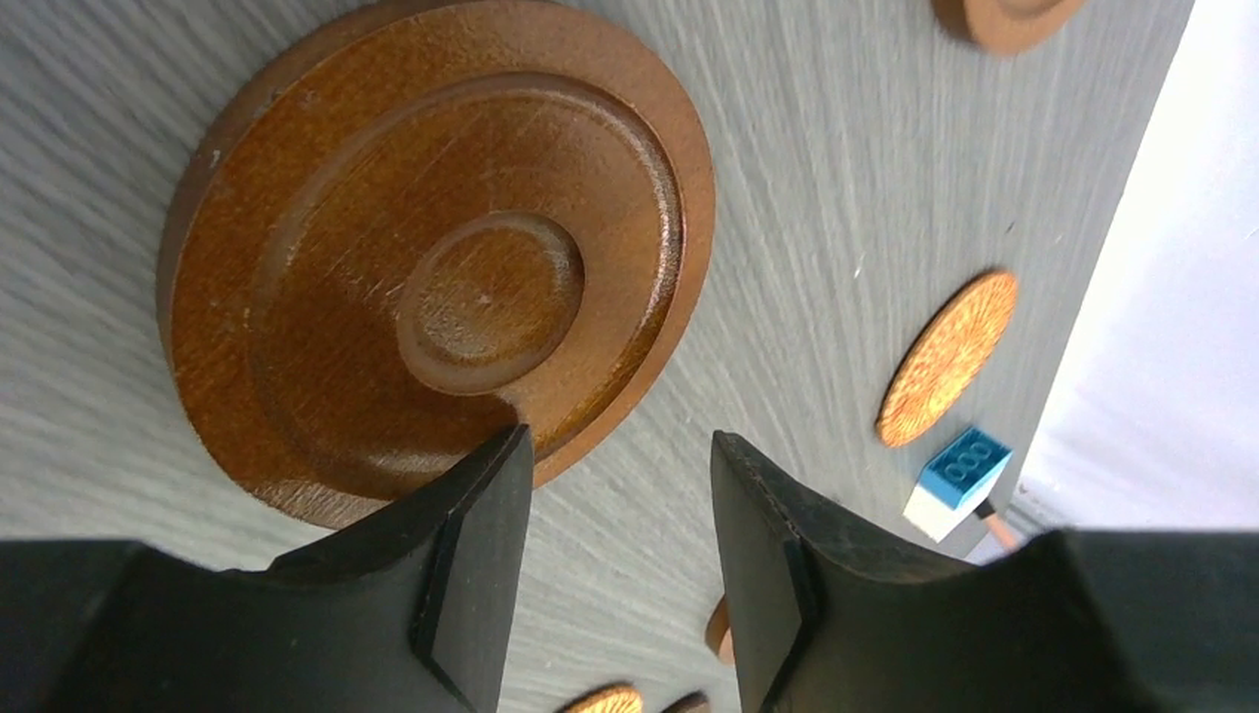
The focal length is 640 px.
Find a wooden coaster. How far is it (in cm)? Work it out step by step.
Position in the image: (438, 241)
Endpoints: (159, 306), (713, 191)
Apparent size = sqrt((713 - 159)^2 + (306 - 191)^2) = 566 px
True size ≈ 10.5 cm
Depth = focal length * true size / apparent size = 640 * 10.5 / 566 = 11.9 cm
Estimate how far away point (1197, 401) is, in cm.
50.4
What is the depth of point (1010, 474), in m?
0.733
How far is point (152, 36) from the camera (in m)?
0.079
